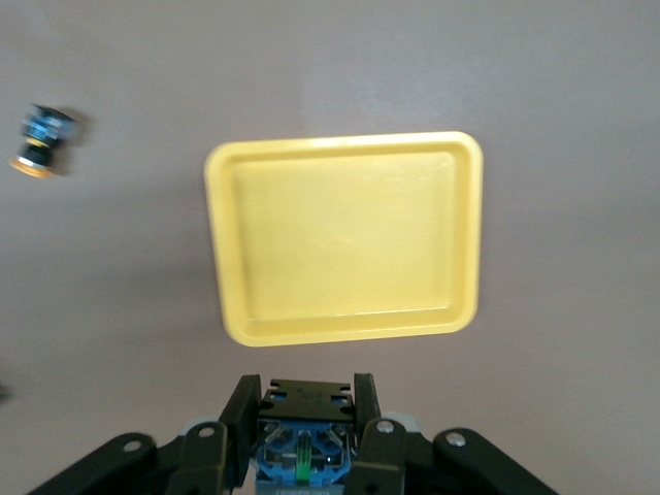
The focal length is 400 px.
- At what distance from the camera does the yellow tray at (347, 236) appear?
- 52.7 cm
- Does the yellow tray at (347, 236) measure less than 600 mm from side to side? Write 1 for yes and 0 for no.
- 1
